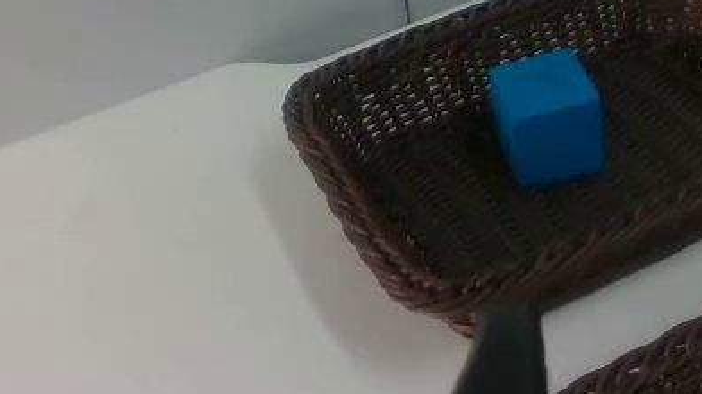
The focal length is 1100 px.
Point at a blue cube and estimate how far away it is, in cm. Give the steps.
Position in the image: (547, 115)
Endpoints: (534, 53), (566, 180)
Size in pixels = √((566 − 534)² + (180 − 53)²) = 131 px
Real size ≈ 7.1 cm
Depth = focal length × real size ÷ size in pixels = 1100 × 7.1 ÷ 131 = 59.6 cm
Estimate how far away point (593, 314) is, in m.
0.56
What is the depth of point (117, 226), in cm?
63.1
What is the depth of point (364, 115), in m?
0.62
